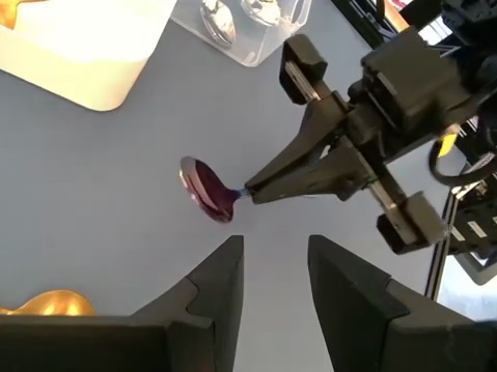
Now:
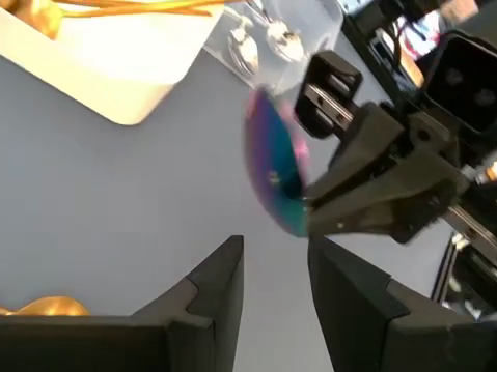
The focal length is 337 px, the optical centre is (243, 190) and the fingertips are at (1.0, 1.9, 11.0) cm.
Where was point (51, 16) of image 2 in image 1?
[7, 3]
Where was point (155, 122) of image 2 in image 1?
[132, 102]
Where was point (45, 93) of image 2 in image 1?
[15, 88]
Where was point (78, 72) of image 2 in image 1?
[44, 60]
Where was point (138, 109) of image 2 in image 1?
[114, 91]
